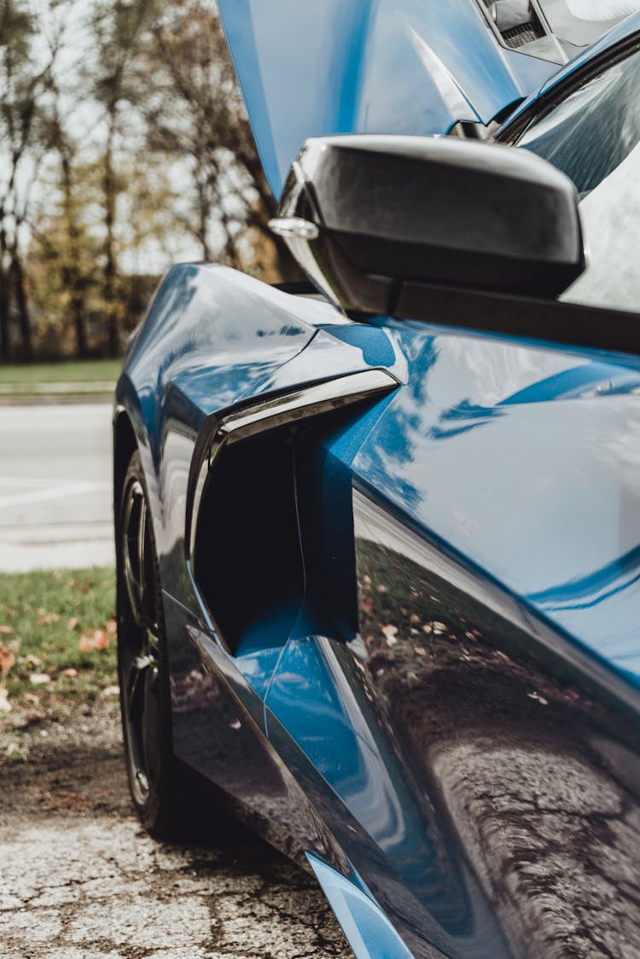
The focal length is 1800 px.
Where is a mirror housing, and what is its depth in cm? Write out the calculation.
Position in the image: (428, 217)
Opposite edges: (278, 212), (578, 226)
Size in the image = √((578 - 278)² + (226 - 212)²) = 300 px
Real size ≈ 26.6 cm
Depth = focal length · real size / size in the image = 1800 · 26.6 / 300 = 159.6 cm
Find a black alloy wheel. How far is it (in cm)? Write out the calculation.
Position in the image: (151, 688)
Opposite edges: (133, 455), (177, 837)
Size in the image = √((177 - 133)² + (837 - 455)²) = 385 px
Real size ≈ 54.6 cm
Depth = focal length · real size / size in the image = 1800 · 54.6 / 385 = 255.3 cm
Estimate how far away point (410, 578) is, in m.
1.745
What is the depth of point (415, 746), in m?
1.756
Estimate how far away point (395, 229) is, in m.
1.607
